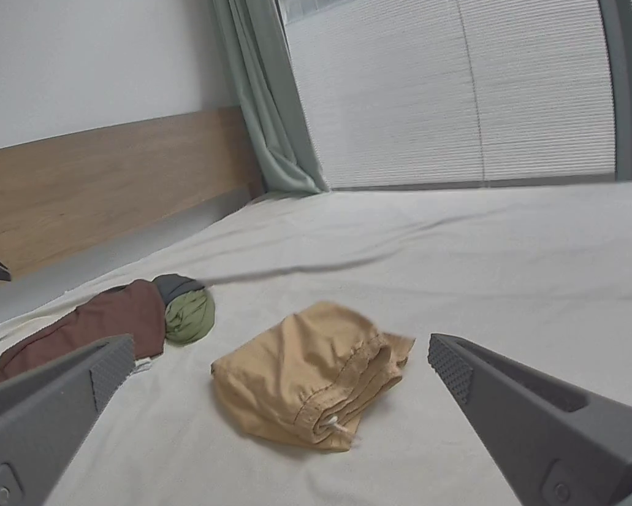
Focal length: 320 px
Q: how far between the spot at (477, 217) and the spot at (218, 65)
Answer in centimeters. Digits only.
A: 133.5
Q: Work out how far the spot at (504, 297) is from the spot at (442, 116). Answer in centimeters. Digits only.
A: 86.1
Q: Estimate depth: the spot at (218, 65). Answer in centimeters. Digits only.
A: 133.5
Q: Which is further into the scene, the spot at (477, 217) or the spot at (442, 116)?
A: spot at (442, 116)
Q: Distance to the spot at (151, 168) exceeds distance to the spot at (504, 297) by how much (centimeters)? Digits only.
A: 54.0
